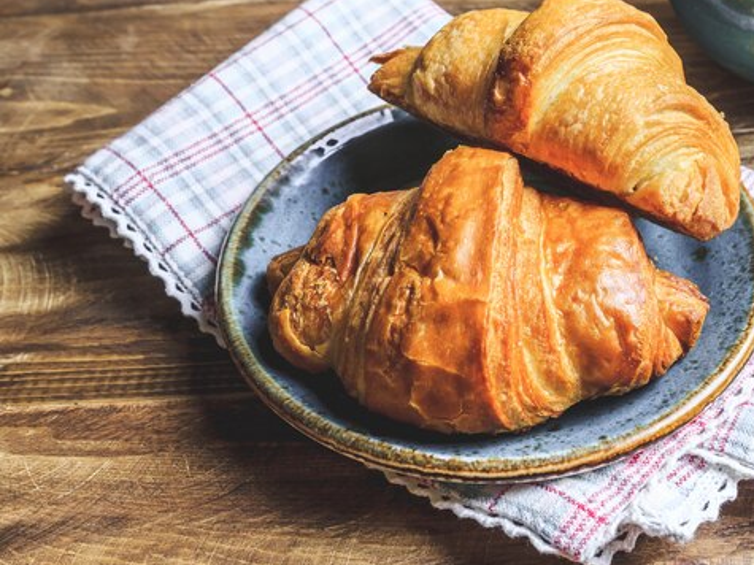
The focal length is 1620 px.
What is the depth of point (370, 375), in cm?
46.3
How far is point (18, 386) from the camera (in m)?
0.539
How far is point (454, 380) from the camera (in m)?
0.455
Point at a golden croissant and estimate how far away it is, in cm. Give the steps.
Pixel: (478, 300)
Edge pixels: (272, 288), (703, 310)
Size in the image = √((703 - 272)² + (310 - 288)²) = 432 px
Physical size ≈ 12.4 cm
Depth = focal length · physical size / size in the image = 1620 · 12.4 / 432 = 46.5 cm
